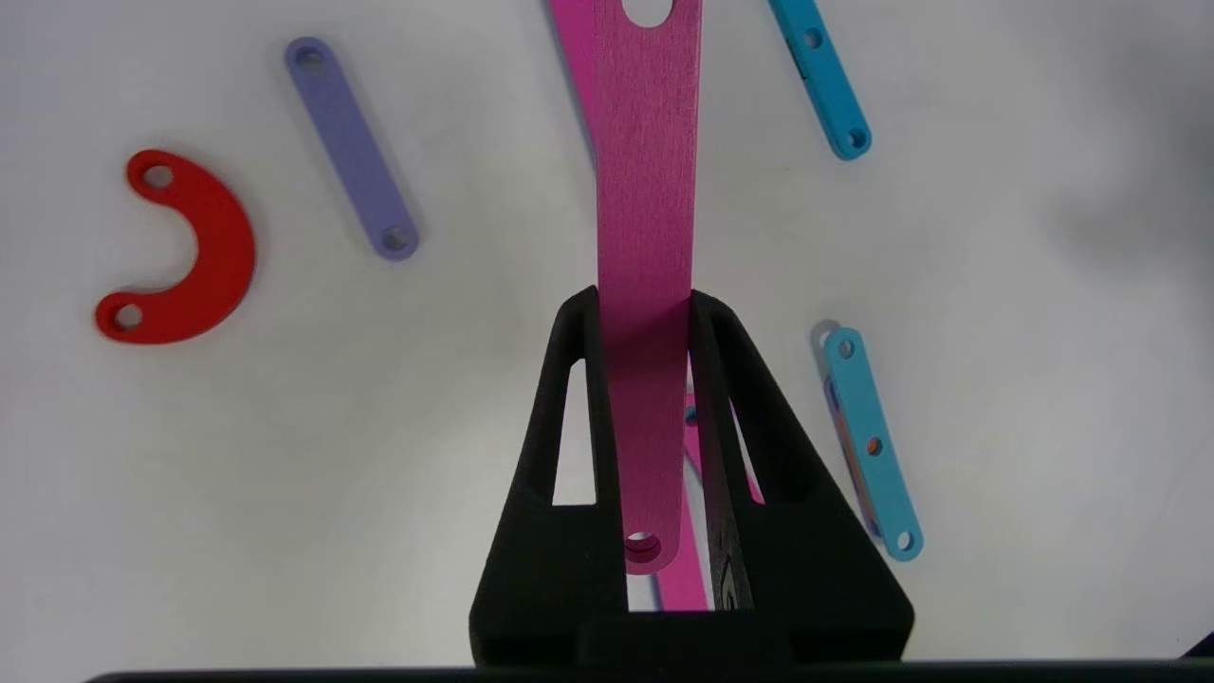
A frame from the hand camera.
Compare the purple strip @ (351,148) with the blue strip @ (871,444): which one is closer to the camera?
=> The purple strip.
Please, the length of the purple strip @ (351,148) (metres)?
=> About 0.091 m.
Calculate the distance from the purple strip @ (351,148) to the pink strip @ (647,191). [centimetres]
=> About 16.2 cm.
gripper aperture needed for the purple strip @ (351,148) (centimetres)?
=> About 1.8 cm.
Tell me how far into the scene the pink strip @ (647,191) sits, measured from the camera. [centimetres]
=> About 11.7 cm.
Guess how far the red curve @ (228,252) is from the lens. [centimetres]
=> About 22.2 cm.
